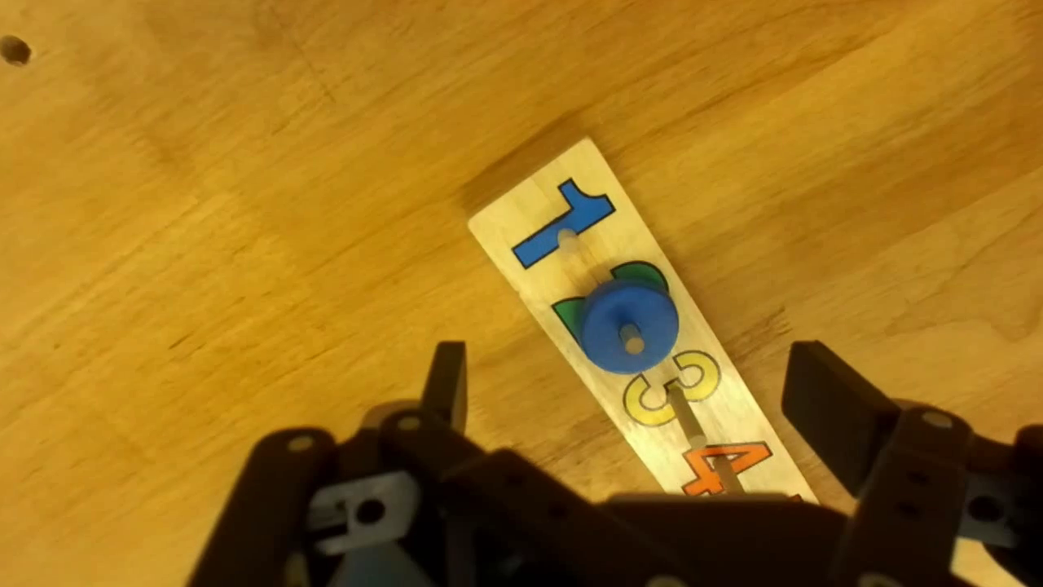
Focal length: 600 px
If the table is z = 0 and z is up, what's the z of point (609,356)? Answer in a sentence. Measured up from the table, point (609,356) is at 16 millimeters.
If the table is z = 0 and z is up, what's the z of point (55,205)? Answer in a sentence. Point (55,205) is 0 millimeters above the table.
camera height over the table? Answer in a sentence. The lens's height over the table is 217 millimeters.
